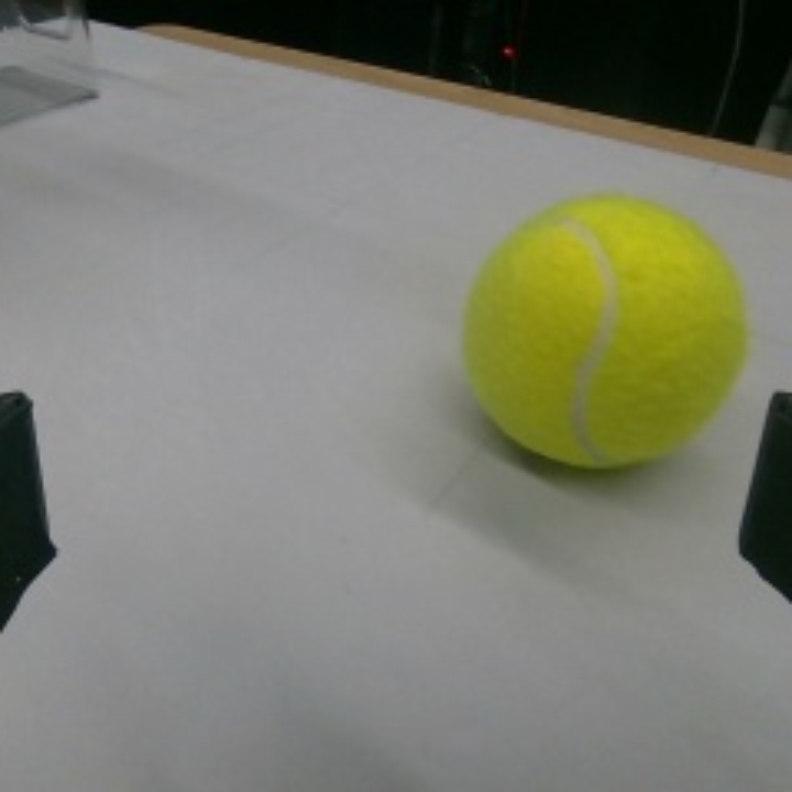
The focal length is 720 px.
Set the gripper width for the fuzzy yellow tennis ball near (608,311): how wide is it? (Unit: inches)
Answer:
2.4
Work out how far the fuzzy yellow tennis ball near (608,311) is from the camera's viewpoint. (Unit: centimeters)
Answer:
14.8
